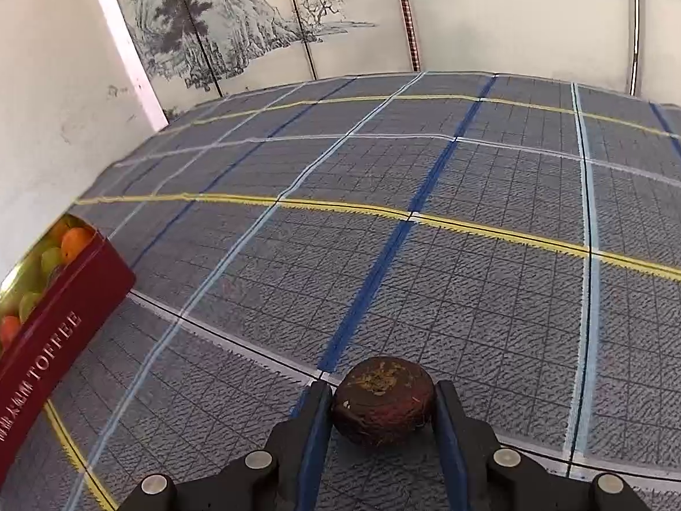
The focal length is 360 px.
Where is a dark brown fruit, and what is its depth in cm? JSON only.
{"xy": [384, 405], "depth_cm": 10.2}
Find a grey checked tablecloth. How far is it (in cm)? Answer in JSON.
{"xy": [499, 285], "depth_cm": 15.9}
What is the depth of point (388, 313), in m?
0.160
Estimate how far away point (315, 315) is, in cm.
16.7
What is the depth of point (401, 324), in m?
0.155
